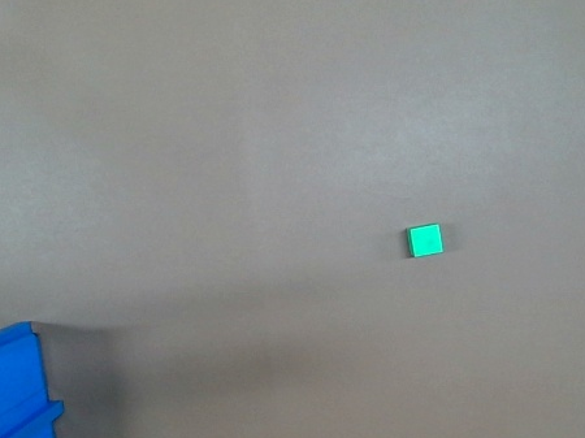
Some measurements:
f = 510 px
depth of the large blue bin at (18, 356)
In mm, please.
Approximately 635 mm.
the green cube at (425, 242), width
In mm, please.
Best guess: 43 mm.
how far away is the green cube at (425, 242) from the camera in this shot
In mm, please.
About 616 mm.
